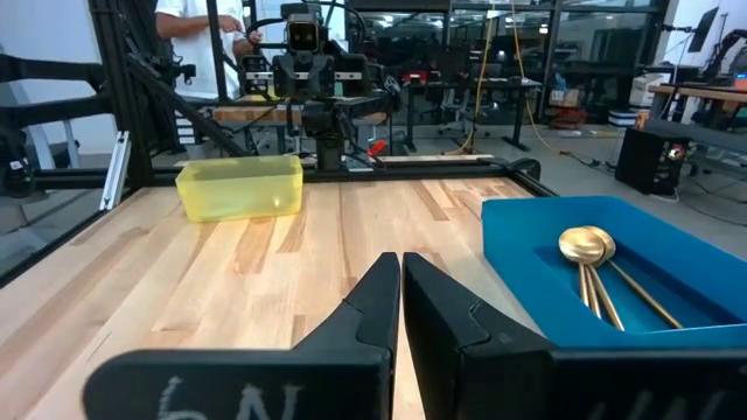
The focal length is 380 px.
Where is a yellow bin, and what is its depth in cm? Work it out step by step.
Position in the image: (245, 187)
Opposite edges: (179, 192), (301, 183)
Apparent size = √((301 − 179)² + (192 − 183)²) = 122 px
Physical size ≈ 16.0 cm
Distance = focal length × physical size / apparent size = 380 × 16.0 / 122 = 49.8 cm
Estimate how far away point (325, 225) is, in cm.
49.1
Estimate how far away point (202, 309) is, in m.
0.342
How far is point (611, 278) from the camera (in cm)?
42.2
